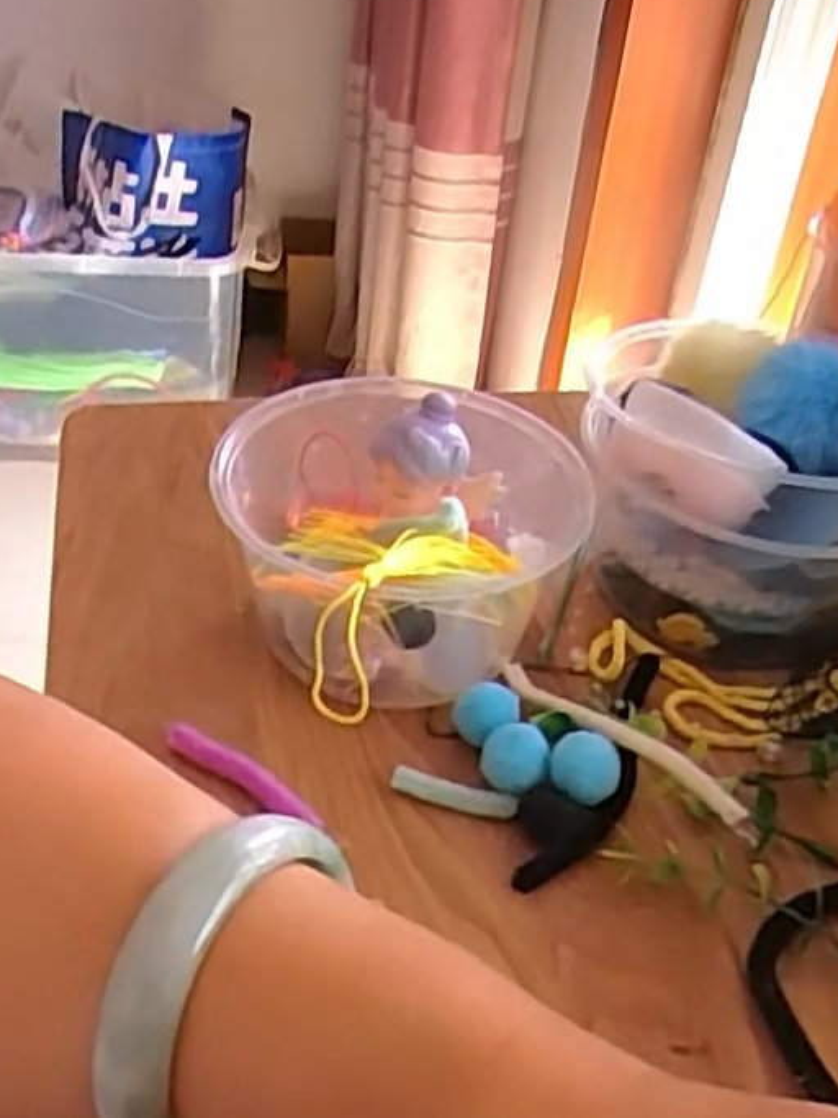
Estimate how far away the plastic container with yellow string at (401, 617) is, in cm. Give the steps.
Edges: (210, 499), (593, 499)
True size: about 12.3 cm
Apparent size = 593 - 210 = 383 px
Focal length: about 1130 px
Depth = focal length * true size / apparent size = 1130 * 12.3 / 383 = 36.3 cm
